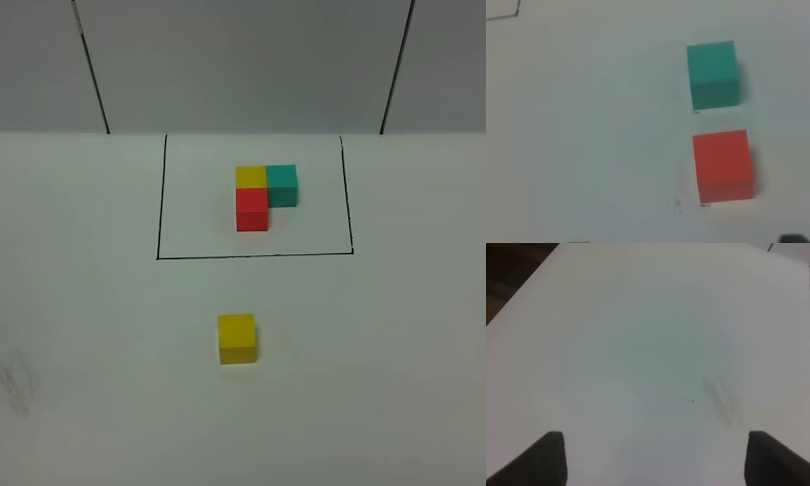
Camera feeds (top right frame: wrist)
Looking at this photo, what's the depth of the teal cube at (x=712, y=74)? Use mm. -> about 381 mm
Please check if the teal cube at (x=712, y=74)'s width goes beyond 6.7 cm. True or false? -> false
